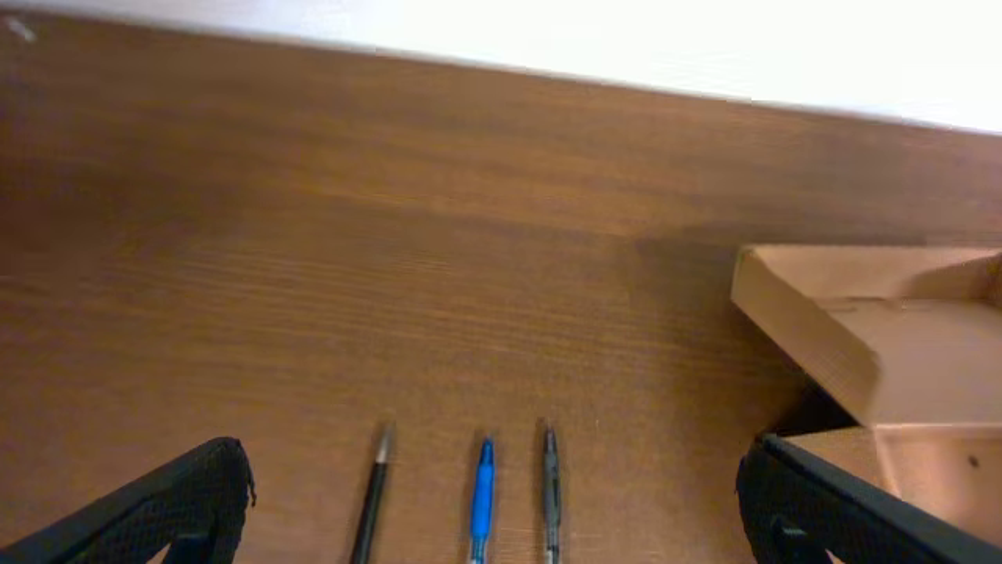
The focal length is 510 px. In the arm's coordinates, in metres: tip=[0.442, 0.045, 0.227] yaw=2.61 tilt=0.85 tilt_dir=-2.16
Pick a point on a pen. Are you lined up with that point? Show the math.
Pen: pixel (486, 469)
Spot straight below the gripper: (475, 483)
Gap right in the image ~ 0.006 m
Gap up in the image ~ 0.008 m
Image right, in the arm's axes = (cos(yaw), sin(yaw)) = (cos(2.61), sin(2.61)) = (-0.862, 0.507)
Image up, in the arm's axes = (-sin(yaw), cos(yaw)) = (-0.507, -0.862)
Move = gap right * image right + gap up * image up = 0.006 * (-0.862, 0.507) + 0.008 * (-0.507, -0.862) = (-0.009, -0.004) m
Goal = tip + move = (0.442, 0.045) + (-0.009, -0.004) = (0.433, 0.041) m
Length of the move = sqrt((-0.009)**2 + (-0.004)**2) = 0.010 m
Lined up (within 0.02 m)? 0.010 < 0.02, so yes
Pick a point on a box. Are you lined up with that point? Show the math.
Box: pixel (882, 314)
Spot straight below the gripper: (475, 483)
Gap right in the image ~ 0.292 m
Gap up in the image ~ 0.116 m
Image right, in the arm's axes = (cos(yaw), sin(yaw)) = (cos(2.61), sin(2.61)) = (-0.862, 0.507)
Image up, in the arm's axes = (-sin(yaw), cos(yaw)) = (-0.507, -0.862)
Move = gap right * image right + gap up * image up = 0.292 * (-0.862, 0.507) + 0.116 * (-0.507, -0.862) = (-0.311, 0.048) m
Goal = tip + move = (0.442, 0.045) + (-0.311, 0.048) = (0.131, 0.093) m
Length of the move = sqrt((-0.311)**2 + 0.048**2) = 0.315 m
Lined up (within 0.02 m)? 0.315 >= 0.02, so no
